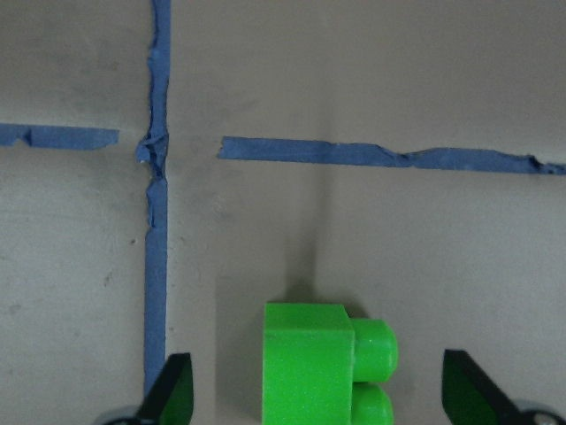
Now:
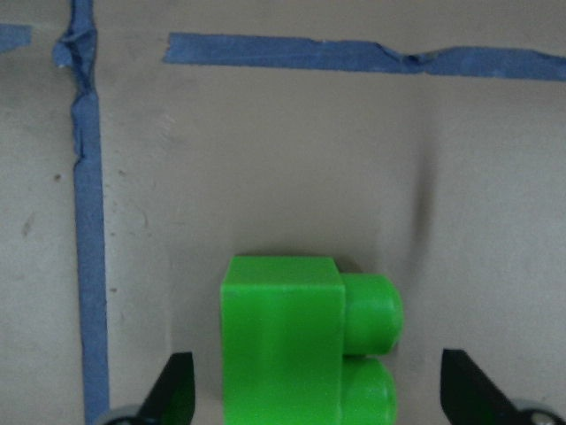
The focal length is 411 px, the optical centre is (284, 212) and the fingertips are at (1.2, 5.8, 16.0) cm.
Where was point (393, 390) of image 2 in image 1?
[390, 410]
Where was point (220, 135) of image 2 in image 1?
[258, 211]
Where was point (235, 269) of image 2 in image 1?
[270, 315]
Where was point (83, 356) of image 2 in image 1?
[144, 381]
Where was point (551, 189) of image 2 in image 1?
[511, 253]
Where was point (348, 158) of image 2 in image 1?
[355, 229]
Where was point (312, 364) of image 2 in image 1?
[329, 390]
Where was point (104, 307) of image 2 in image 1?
[164, 342]
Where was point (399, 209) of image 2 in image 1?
[394, 267]
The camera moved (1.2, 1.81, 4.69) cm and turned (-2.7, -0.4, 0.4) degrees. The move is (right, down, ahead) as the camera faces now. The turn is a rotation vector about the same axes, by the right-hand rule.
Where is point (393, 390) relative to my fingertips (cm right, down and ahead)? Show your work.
Match in image 1: (390, 410)
Lens distortion: small
Without the rotation = (390, 410) rotated by (2.7, 0.4, -0.4) degrees = (392, 386)
Shift in y = 386 - 390 = -4 px, too small to triangulate
Depth by eye ≈ 14.4 cm
Right of the camera = (x - centre x) * depth / focal length = (393 - 284) * 14.4 / 411 = 3.8 cm
Down from the camera = (y - centre y) * depth / focal length = (390 - 212) * 14.4 / 411 = 6.2 cm
Offset = (right, down, depth) - fingertips = (3.8, 6.2, 14.4) - (1.2, 5.8, 16.0) = (2.6, 0.4, -1.6) cm
Between the fingers? maybe
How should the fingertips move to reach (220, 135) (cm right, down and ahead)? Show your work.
Match in image 1: (258, 211)
Lens distortion: small
Without the rotation = (258, 211) rotated by (2.7, 0.4, -0.4) degrees = (261, 192)
Shift in y = 192 - 135 = 57 px
Pixels from centre = 192 - 212 = -20 px
Depth = (focal length * move down - pixels from centre * move ahead) / shift = (411 * 1.81 - (-20) * 4.69) / 57 = (743.91 - (-93.8)) / 57 = 837.71 / 57 = 14.7 cm
Right of the camera = (x - centre x) * depth / focal length = (220 - 284) * 14.7 / 411 = -2.3 cm
Down from the camera = (y - centre y) * depth / focal length = (135 - 212) * 14.7 / 411 = -2.8 cm
Offset = (right, down, depth) - fingertips = (-2.3, -2.8, 14.7) - (1.2, 5.8, 16.0) = (-3.5, -8.6, -1.3) cm
Between the fingers? no
